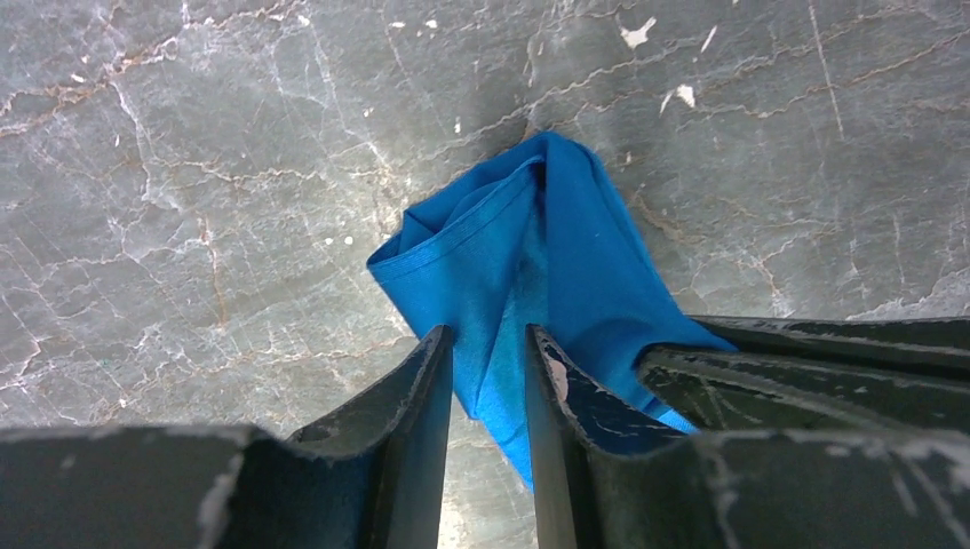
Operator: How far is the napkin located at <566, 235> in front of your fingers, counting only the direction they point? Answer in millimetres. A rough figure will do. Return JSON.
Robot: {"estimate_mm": 13}
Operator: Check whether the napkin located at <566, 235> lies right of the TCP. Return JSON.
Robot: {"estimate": true}
